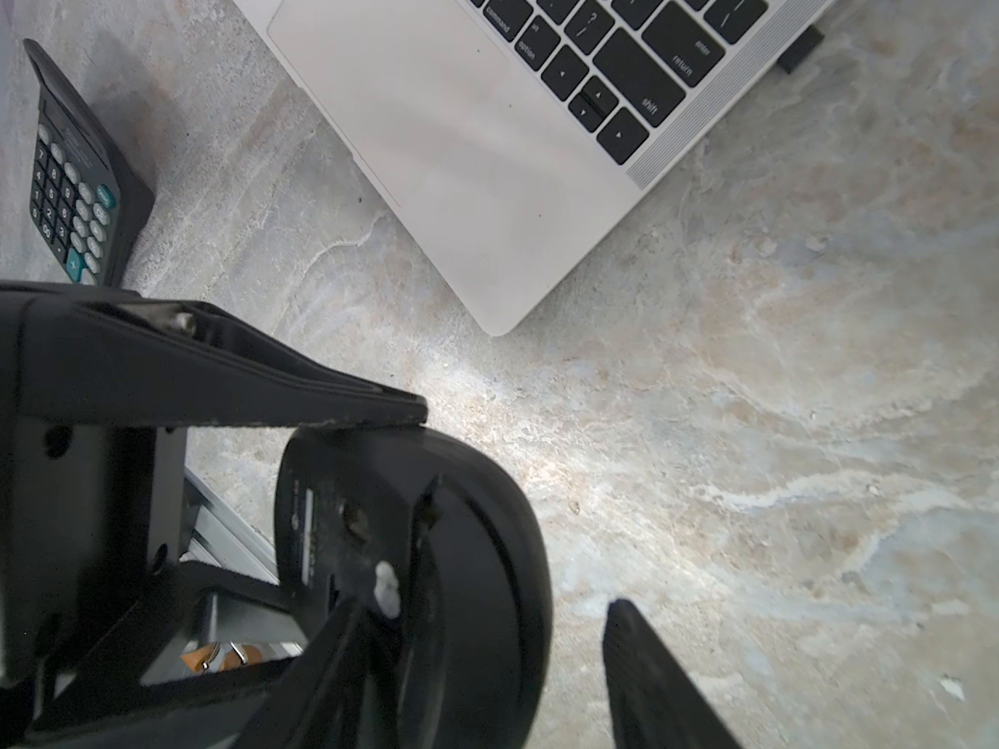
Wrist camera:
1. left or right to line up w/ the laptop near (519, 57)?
right
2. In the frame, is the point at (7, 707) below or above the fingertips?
In the frame, the point at (7, 707) is below the fingertips.
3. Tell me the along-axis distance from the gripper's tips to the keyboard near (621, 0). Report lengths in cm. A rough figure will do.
Something like 18cm.
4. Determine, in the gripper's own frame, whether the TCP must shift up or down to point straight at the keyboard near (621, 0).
You'd move up.
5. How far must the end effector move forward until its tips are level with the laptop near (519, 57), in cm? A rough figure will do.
About 20cm.
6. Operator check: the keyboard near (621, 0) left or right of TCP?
Right for the keyboard near (621, 0).
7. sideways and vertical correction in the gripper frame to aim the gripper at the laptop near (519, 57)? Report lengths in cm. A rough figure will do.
Go 1cm to the right and 10cm up.
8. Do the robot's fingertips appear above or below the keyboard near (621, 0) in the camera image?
In the camera image, the robot's fingertips are below the keyboard near (621, 0).
